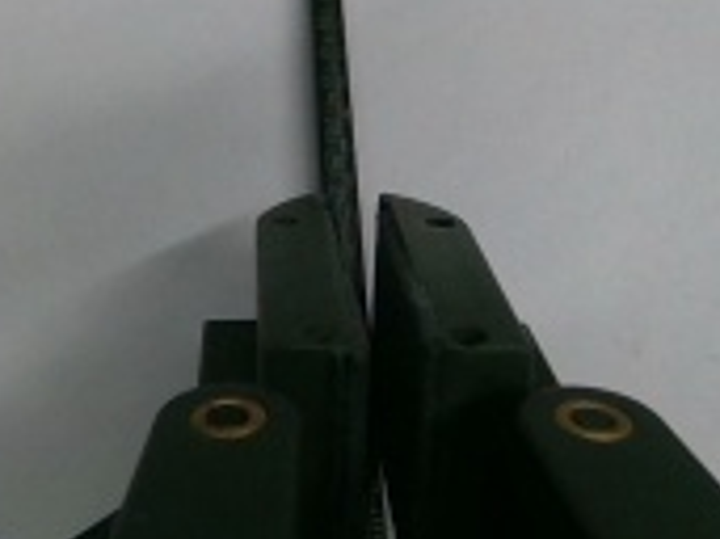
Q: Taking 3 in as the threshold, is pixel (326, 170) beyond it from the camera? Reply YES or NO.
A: YES
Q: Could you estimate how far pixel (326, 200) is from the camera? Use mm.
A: 118 mm
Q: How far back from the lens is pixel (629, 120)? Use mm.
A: 142 mm
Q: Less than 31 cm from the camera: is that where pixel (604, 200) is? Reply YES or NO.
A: YES
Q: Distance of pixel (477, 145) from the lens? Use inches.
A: 5.3 in
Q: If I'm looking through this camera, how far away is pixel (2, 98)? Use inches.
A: 4.8 in
